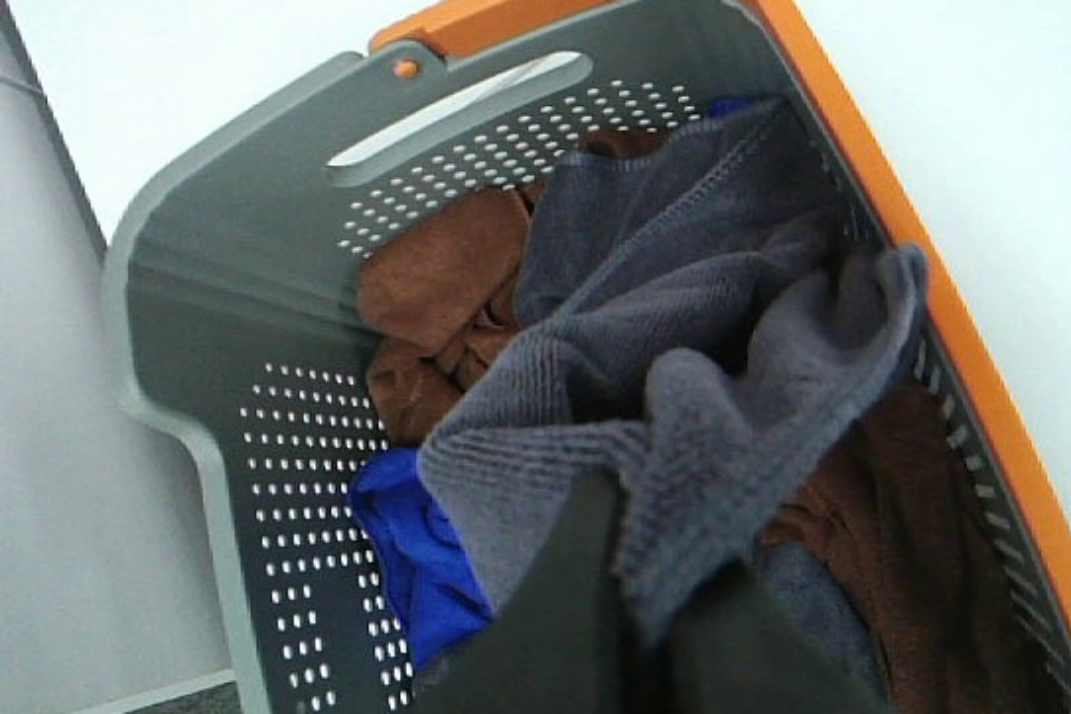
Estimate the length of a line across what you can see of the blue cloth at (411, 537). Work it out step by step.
Actual size ≈ 8.9 cm
Edges: (376, 453), (455, 643)
Size in pixels = √((455 − 376)² + (643 − 453)²) = 206 px
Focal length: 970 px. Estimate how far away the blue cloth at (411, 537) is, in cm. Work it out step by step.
Depth = focal length × actual size ÷ size in pixels = 970 × 8.9 ÷ 206 = 41.9 cm
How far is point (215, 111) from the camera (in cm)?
58.9
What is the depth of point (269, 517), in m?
0.38
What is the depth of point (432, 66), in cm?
33.7
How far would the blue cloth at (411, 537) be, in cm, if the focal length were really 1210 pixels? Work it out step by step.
Depth = focal length × actual size ÷ size in pixels = 1210 × 8.9 ÷ 206 = 52.3 cm
